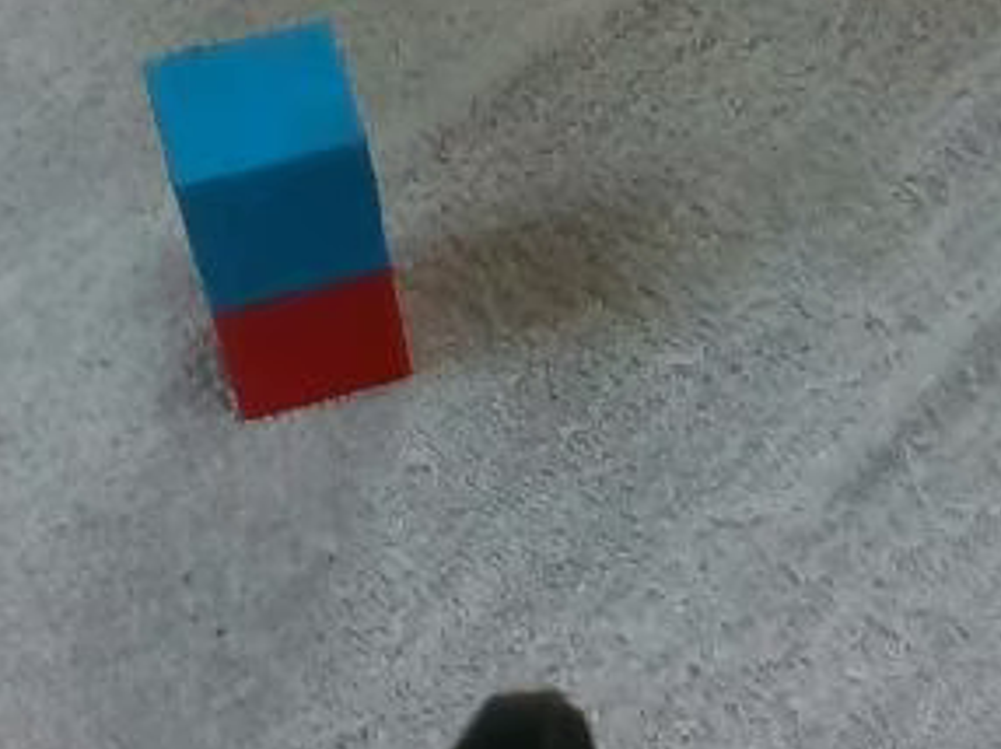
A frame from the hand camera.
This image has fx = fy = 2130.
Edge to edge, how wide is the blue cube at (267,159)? Approx. 39 millimetres
